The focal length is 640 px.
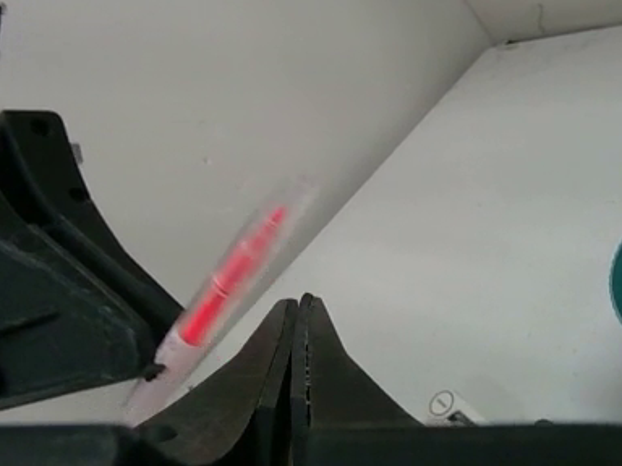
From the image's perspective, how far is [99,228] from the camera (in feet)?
0.693

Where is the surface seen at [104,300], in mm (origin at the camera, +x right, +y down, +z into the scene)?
(-56, 18, 175)

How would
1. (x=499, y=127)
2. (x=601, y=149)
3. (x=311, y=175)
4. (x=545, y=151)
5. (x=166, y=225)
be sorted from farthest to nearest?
1. (x=311, y=175)
2. (x=166, y=225)
3. (x=499, y=127)
4. (x=545, y=151)
5. (x=601, y=149)

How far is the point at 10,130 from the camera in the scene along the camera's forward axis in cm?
22.5

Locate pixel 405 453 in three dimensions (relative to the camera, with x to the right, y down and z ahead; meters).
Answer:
(0.005, 0.011, 0.033)

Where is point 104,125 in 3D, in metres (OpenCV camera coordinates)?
(-0.249, -0.130, 0.774)

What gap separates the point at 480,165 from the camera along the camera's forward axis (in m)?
0.720

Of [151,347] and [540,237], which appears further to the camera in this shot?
[540,237]

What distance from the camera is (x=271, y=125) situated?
0.856 metres

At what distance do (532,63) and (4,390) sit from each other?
0.774 m

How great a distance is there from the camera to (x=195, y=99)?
813mm

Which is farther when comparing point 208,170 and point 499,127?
point 208,170

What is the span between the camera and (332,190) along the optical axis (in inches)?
35.41

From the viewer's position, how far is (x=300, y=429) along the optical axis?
0.241 ft

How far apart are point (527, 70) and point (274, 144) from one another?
0.342 meters

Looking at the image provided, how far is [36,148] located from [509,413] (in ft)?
1.198

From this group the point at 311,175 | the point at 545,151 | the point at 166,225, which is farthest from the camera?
the point at 311,175

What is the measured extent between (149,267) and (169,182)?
0.363 feet

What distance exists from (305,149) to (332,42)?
6.00 inches

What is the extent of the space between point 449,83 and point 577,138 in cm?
35.1

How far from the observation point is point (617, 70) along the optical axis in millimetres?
677

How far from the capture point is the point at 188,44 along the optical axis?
80.4cm

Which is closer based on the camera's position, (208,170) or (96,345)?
(96,345)
